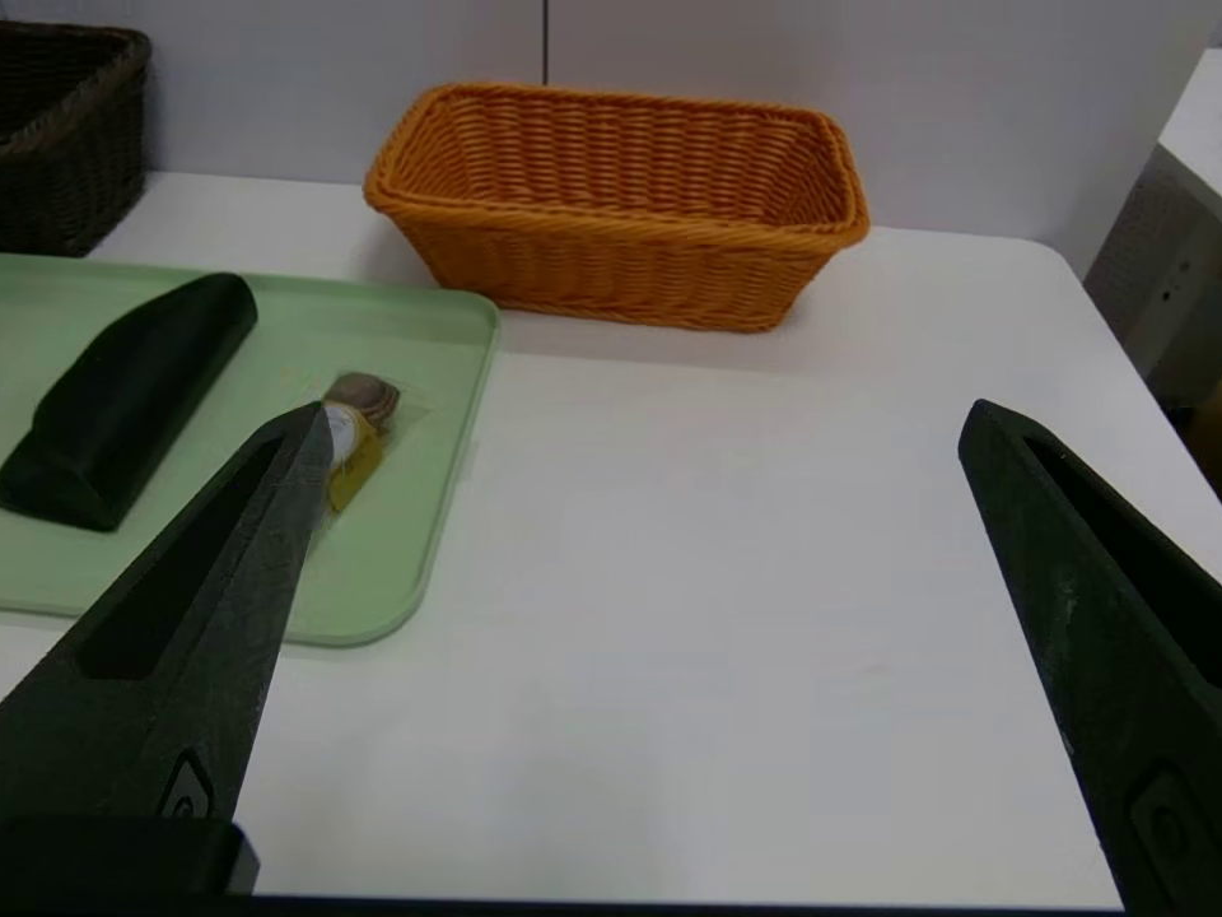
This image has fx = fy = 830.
<question>Could you tell me how long the orange basket is in the real world (centimeters)?</question>
<answer>28.7</answer>
<question>Looking at this photo, what's the depth of the orange basket (centimeters)?</question>
<answer>61.7</answer>
